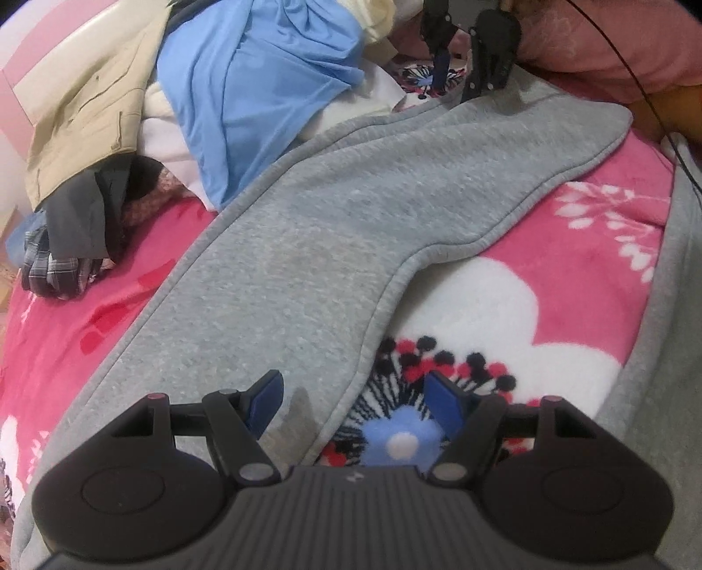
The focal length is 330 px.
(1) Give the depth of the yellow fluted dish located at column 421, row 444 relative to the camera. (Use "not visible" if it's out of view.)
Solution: not visible
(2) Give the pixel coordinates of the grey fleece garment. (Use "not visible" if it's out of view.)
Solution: column 334, row 219
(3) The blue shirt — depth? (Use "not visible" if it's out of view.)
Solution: Roughly 24.2cm
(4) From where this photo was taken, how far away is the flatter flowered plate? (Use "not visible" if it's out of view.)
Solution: not visible
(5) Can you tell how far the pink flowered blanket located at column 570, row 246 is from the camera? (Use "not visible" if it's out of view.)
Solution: Roughly 18.7cm
